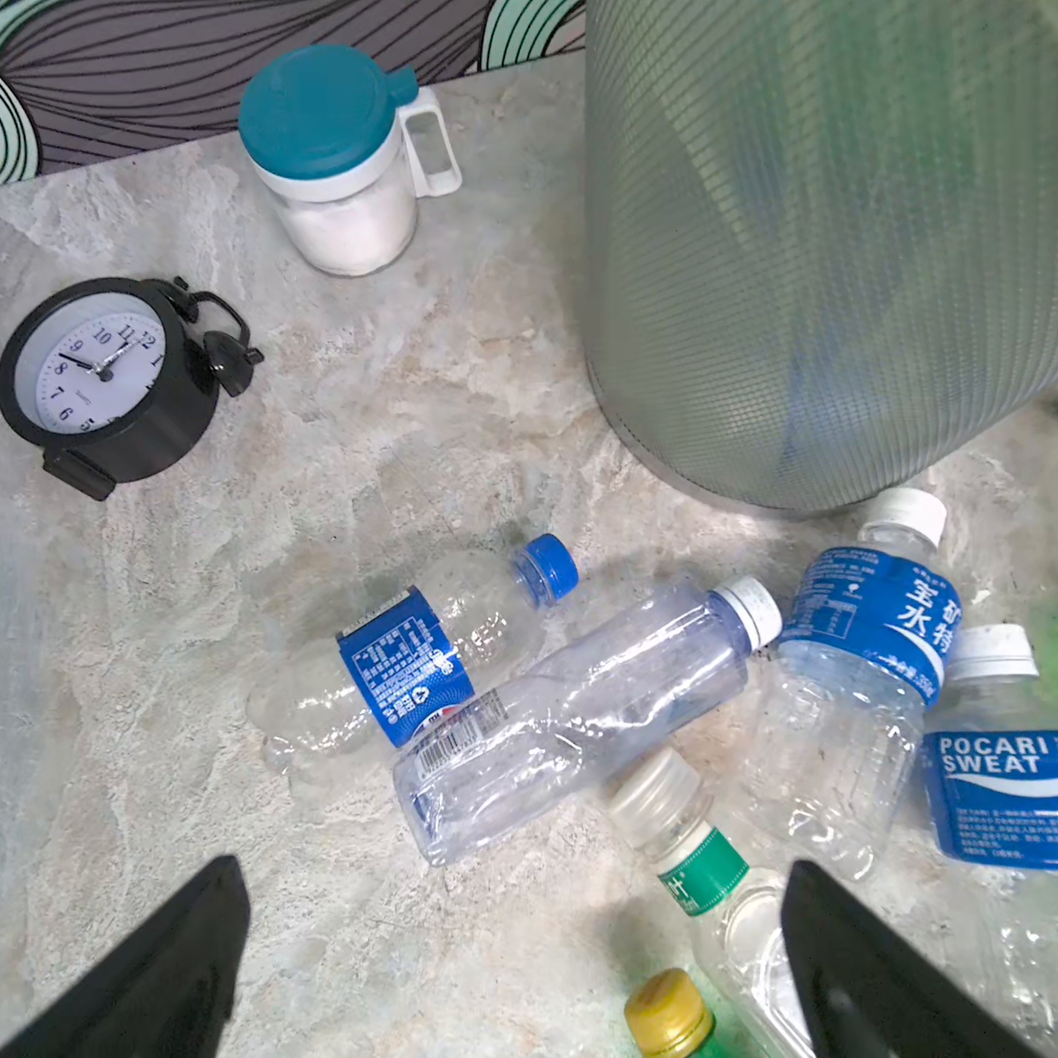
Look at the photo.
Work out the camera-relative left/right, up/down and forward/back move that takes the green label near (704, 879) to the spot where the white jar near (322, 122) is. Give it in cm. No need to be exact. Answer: Left: 18 cm, up: 33 cm and forward: 8 cm.
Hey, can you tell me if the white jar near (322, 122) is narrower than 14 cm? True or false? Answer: True.
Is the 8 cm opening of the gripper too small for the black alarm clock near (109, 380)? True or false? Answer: True.
